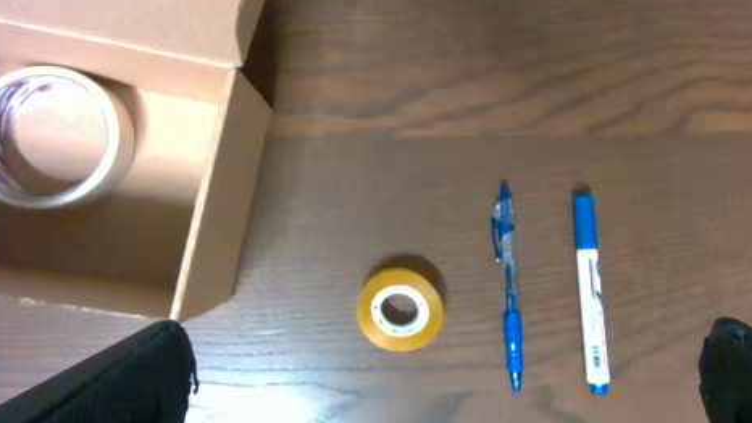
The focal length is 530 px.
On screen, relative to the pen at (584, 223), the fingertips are lower.
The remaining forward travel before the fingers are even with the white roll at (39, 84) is 26 cm.
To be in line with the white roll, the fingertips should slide 27 cm to the left.
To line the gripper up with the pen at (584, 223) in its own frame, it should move 10 cm to the right and 12 cm down.
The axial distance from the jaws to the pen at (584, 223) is 25 cm.
